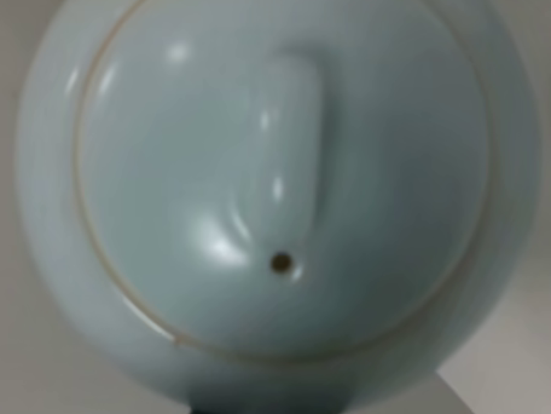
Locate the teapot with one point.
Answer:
(274, 174)

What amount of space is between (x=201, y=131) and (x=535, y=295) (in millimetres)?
145

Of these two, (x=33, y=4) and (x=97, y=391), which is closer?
(x=97, y=391)

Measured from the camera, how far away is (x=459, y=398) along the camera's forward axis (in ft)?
0.856

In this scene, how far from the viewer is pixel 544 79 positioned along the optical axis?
6.79 inches

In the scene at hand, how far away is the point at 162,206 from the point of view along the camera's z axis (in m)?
0.098

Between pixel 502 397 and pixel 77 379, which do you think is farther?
pixel 77 379

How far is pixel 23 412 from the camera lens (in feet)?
0.918

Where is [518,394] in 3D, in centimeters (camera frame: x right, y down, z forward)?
(7.8, 6.0, 23.8)

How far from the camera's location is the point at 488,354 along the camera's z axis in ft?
0.778

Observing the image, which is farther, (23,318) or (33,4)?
(33,4)

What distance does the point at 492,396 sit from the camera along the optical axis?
24.8 centimetres

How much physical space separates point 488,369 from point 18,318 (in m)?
0.179

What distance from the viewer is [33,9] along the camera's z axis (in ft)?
1.090

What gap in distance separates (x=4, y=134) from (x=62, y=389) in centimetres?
11.1

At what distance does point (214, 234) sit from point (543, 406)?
0.577 feet

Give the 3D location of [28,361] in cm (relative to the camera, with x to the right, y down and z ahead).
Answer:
(-9.8, 6.1, 28.6)

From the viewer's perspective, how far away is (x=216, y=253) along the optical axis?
95 millimetres
